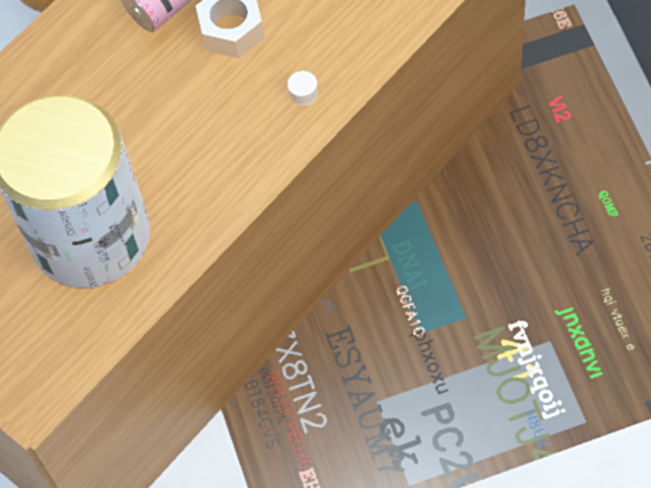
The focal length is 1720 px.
- distant one of the can seen at [71, 190], the point at [282, 86]: The point at [282, 86]
- the nut seen at [228, 7] ↔ the can seen at [71, 190] distance: 225 millimeters
- sensor-to-nut seen at [228, 7] distance: 1126 millimeters
- the cap seen at [303, 88] depth estimate: 1090 millimeters
